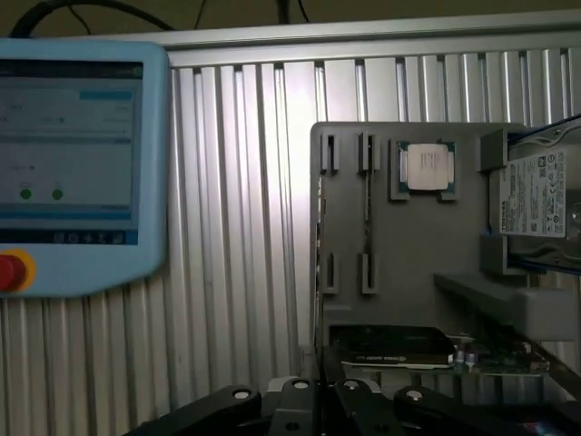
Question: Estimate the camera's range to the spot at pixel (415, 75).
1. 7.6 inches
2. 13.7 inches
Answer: 2

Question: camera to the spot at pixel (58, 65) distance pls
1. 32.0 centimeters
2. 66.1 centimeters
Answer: 1

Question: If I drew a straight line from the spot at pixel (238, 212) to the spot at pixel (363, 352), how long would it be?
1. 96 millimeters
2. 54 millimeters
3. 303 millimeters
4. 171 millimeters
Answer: 4

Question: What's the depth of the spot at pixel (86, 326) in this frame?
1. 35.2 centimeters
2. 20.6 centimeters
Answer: 1

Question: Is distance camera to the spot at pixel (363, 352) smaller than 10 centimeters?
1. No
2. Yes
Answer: 1

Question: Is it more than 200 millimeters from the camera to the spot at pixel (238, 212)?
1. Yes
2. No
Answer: 1

